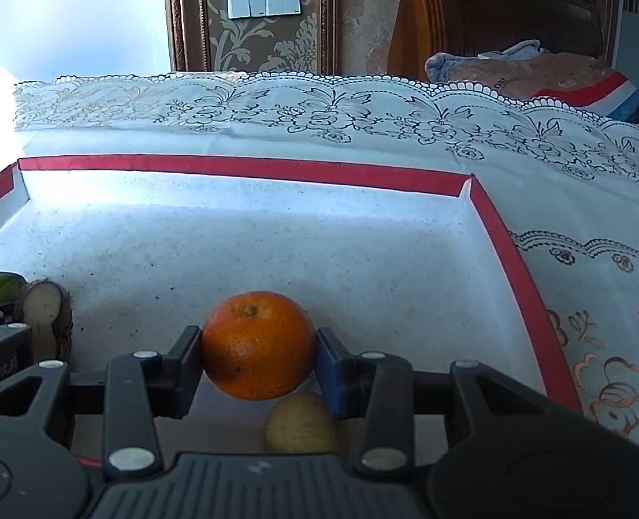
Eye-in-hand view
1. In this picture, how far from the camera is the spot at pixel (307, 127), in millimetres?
388
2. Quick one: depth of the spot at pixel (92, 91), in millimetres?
493
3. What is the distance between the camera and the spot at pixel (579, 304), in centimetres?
21.0
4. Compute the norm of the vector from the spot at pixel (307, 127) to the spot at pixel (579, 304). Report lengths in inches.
11.0
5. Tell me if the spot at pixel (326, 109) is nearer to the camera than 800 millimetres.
Yes.
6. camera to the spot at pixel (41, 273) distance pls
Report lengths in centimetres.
20.6
